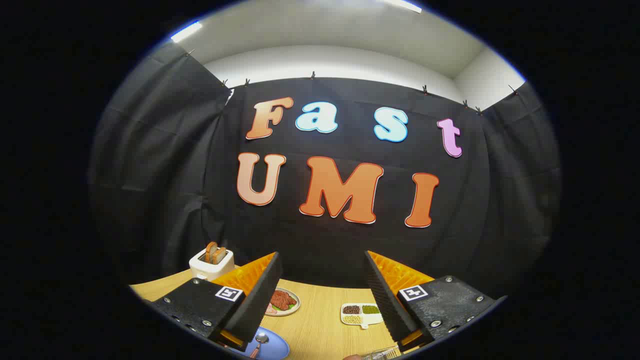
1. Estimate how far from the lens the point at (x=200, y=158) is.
~81.6 cm.
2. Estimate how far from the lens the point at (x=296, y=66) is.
~87.7 cm.
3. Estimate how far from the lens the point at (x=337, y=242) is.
~75.7 cm.
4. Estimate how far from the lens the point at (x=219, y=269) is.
~38.2 cm.
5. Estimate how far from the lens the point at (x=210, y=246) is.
~44.3 cm.
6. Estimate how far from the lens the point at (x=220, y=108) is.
~86.3 cm.
